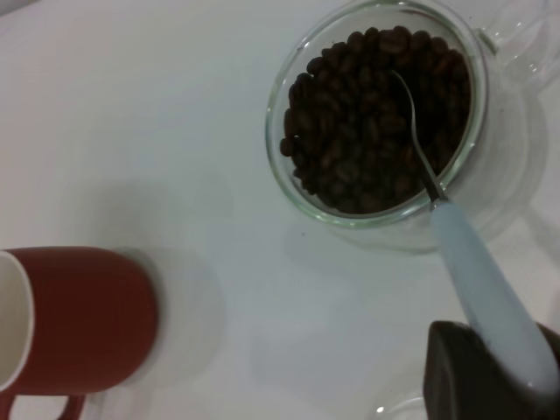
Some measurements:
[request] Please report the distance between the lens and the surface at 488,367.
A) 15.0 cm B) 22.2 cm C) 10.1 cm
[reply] C
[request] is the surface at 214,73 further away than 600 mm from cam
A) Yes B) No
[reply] B
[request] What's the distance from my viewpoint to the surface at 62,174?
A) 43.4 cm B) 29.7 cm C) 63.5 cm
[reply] A
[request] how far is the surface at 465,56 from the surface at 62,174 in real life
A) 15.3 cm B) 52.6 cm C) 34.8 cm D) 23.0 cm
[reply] C
